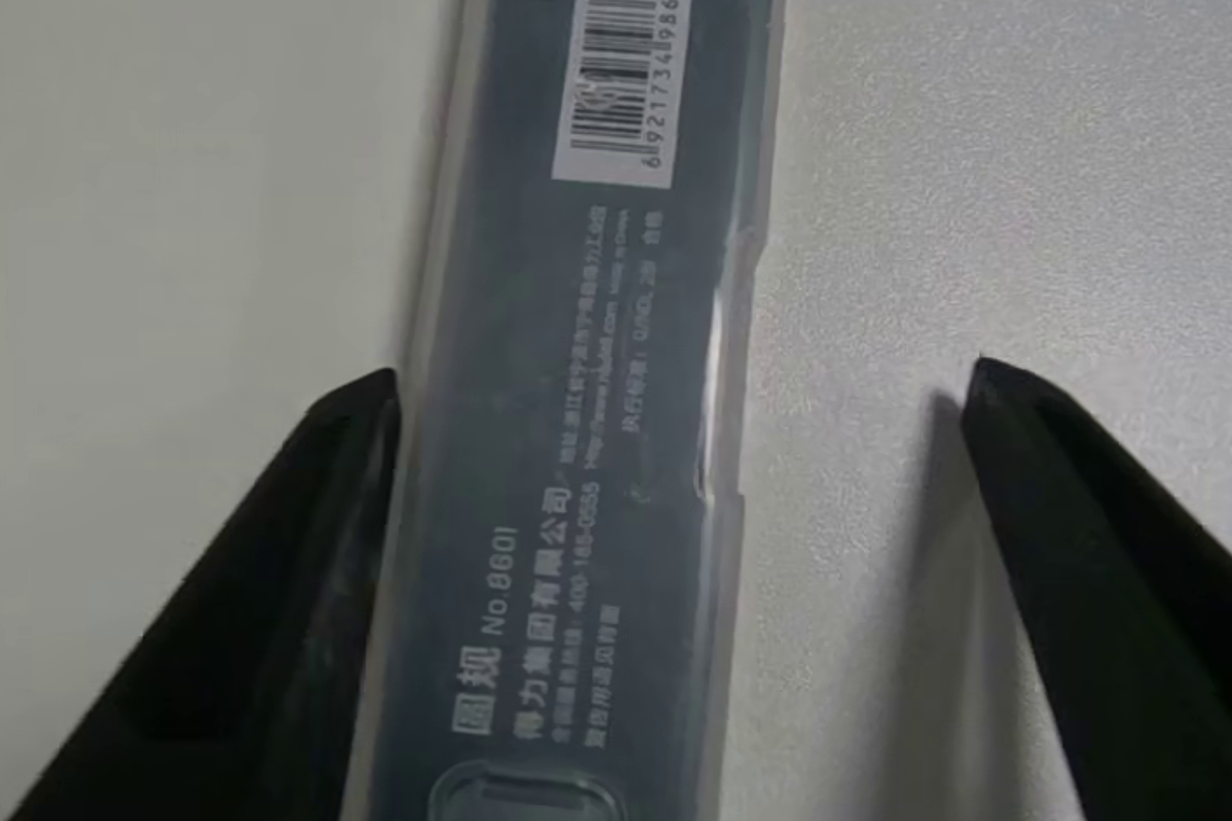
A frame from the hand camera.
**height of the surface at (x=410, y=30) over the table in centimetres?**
0.0

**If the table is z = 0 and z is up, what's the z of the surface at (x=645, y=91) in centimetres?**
1.6

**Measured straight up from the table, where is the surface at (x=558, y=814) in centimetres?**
1.6

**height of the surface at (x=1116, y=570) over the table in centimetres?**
3.3

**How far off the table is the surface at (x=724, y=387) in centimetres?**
1.5

